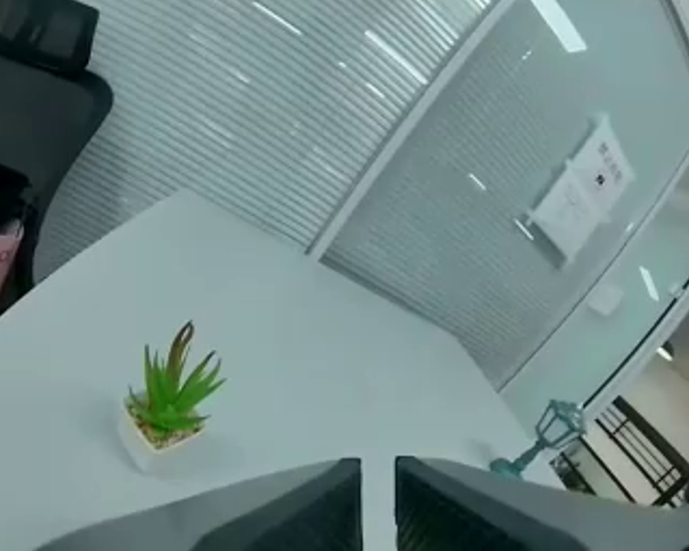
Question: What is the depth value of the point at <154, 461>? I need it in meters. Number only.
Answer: 0.19

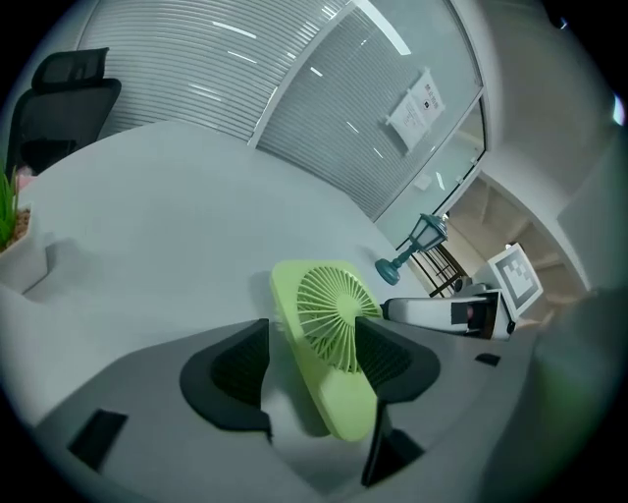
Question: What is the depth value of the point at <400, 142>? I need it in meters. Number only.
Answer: 0.76

